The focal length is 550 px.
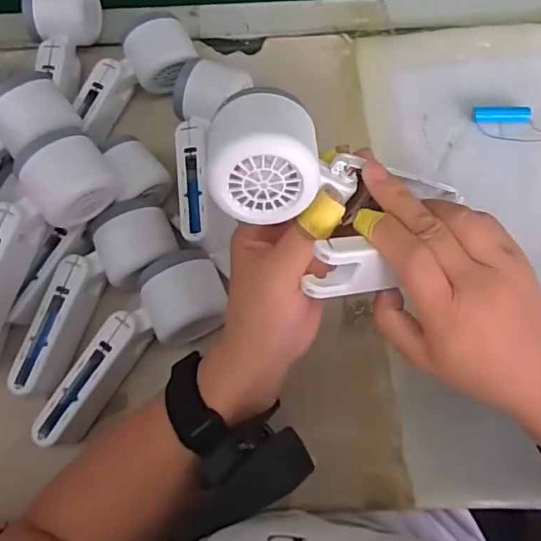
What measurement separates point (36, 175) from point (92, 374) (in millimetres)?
146

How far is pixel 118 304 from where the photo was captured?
1.542 ft

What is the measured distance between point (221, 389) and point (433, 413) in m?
0.183

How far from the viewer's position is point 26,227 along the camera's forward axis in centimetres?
40.4

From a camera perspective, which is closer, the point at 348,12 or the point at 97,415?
the point at 97,415

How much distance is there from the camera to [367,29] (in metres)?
0.492

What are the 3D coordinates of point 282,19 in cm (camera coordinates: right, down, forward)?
(1.3, -24.8, 50.5)

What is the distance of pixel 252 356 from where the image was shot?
323 mm

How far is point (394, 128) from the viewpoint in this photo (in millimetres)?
476

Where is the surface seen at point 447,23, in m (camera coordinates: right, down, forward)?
(0.171, -0.238, 0.485)

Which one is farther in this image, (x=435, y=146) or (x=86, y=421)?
(x=435, y=146)

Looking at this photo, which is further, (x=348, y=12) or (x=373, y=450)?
(x=348, y=12)

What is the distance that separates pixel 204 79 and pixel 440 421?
1.081 ft

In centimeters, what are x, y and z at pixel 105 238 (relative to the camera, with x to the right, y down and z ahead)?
(-12.4, -2.9, 43.2)

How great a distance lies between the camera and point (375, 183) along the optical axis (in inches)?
11.64

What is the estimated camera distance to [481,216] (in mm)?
289

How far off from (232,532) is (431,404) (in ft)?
0.583

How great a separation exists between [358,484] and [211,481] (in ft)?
0.448

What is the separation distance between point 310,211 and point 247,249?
4.7cm

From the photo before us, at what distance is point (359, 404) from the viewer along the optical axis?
433mm

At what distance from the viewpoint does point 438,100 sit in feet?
1.566
